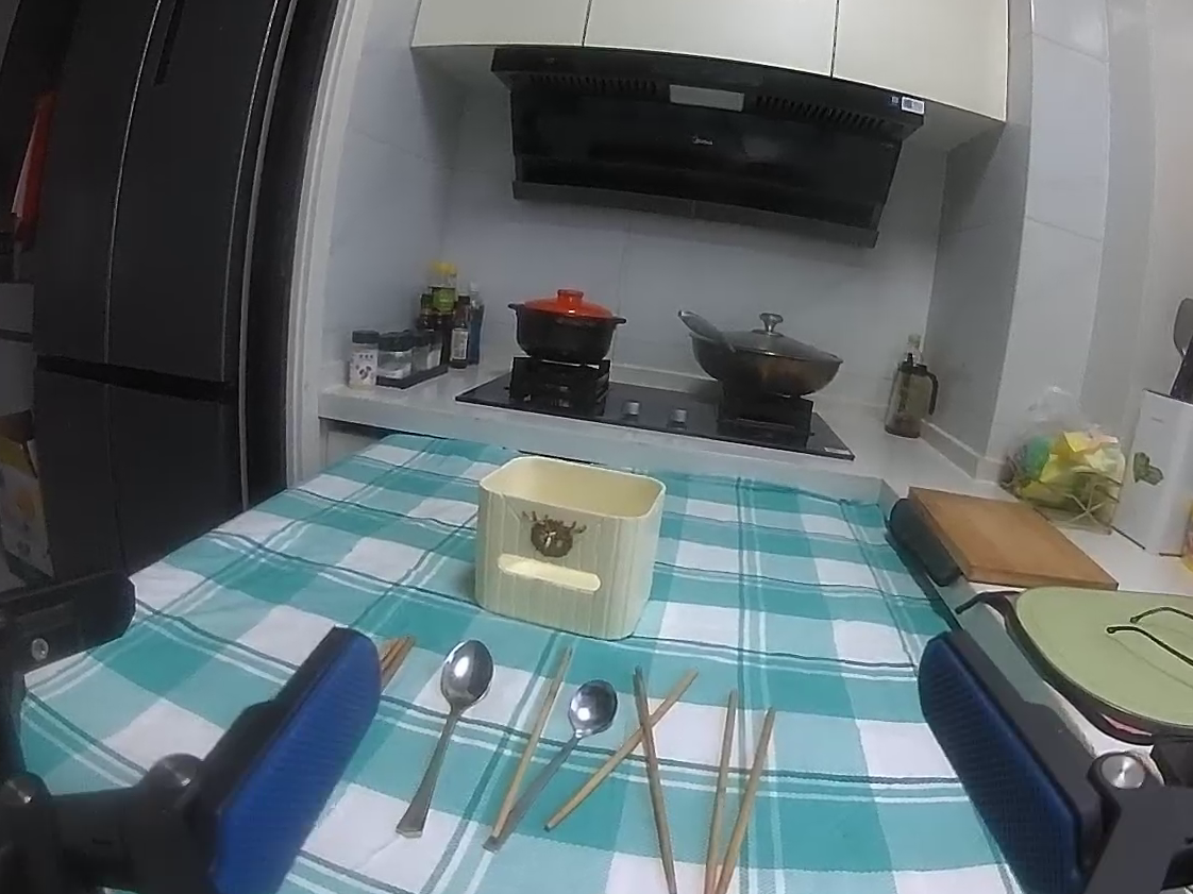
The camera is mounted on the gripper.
The width across the black pot seen at (566, 329) works out to 20.2 centimetres.
The black pot seen at (566, 329) and the stove seen at (537, 386) are 12.9 centimetres apart.
Between the chopstick seen at (690, 674) and the large spoon seen at (466, 674), the distance is 18.9 centimetres.
